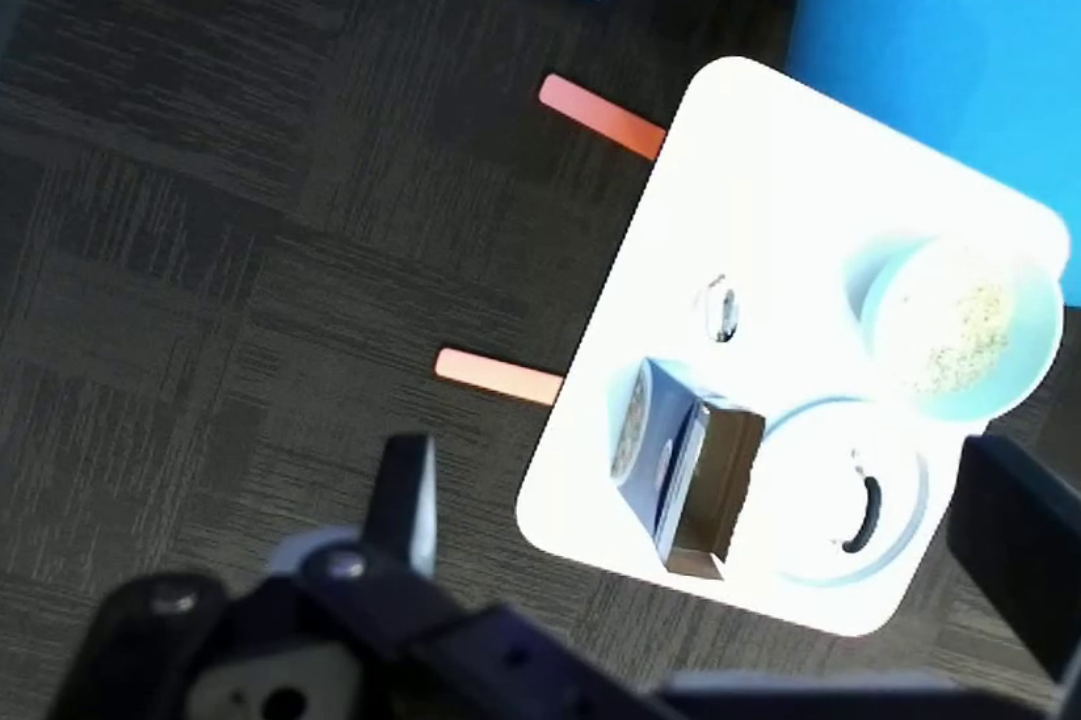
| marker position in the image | Not in frame |
